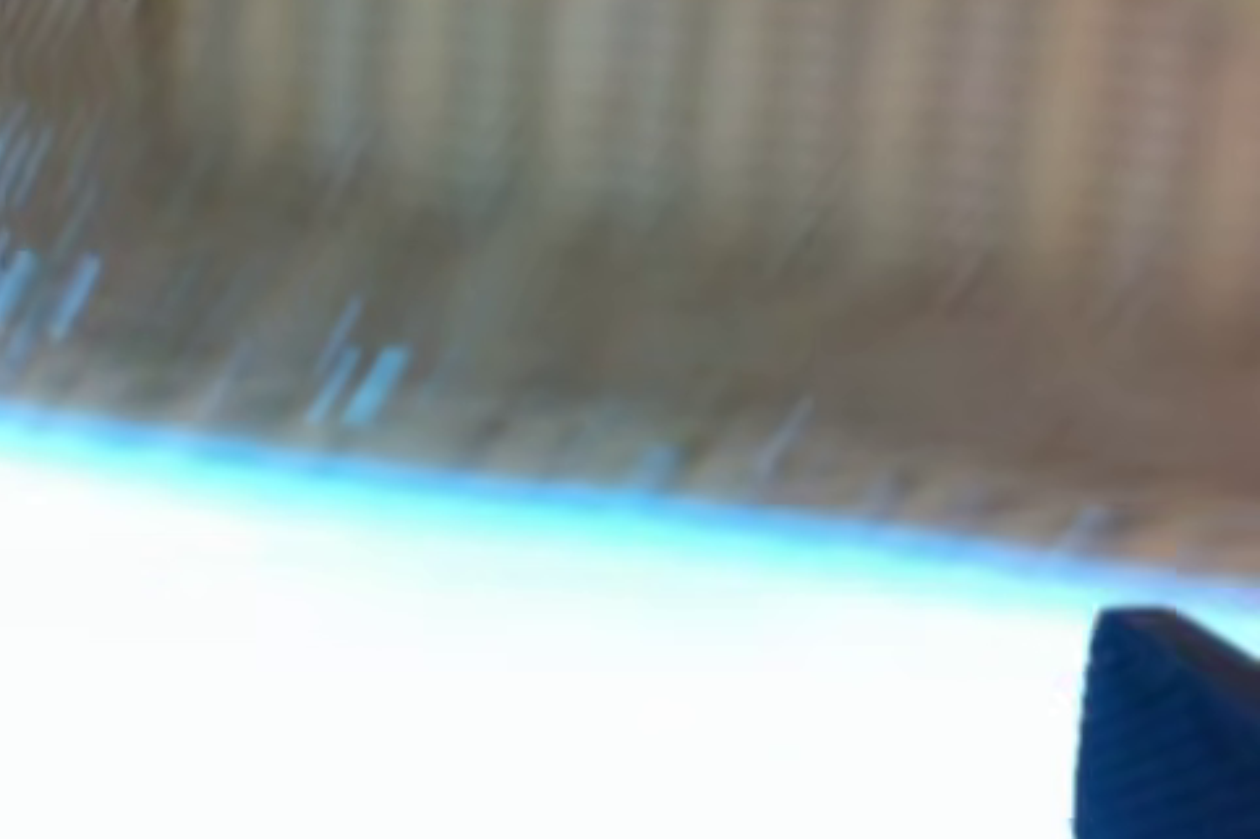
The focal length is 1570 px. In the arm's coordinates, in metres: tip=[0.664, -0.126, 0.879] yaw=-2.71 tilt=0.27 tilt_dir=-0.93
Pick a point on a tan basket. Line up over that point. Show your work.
Tan basket: pixel (247, 98)
Spot straight below the gripper: (491, 466)
Gap right in the image ≈ -0.041 m
Gap up in the image ≈ 0.047 m
Image right, in the arm's axes = (cos(yaw), sin(yaw)) = (cos(-2.71), sin(-2.71)) = (-0.908, -0.418)
Image up, in the arm's axes = (-sin(yaw), cos(yaw)) = (0.418, -0.908)
Move = gap right * image right + gap up * image up = -0.041 * (-0.908, -0.418) + 0.047 * (0.418, -0.908) = (0.057, -0.026) m
New position = tip + move = (0.664, -0.126) + (0.057, -0.026) = (0.721, -0.152) m
Length of the move = sqrt(0.057^2 + (-0.026)^2) = 0.063 m
Lined up before the move (within 0.02 m)? 0.063 >= 0.02, so no
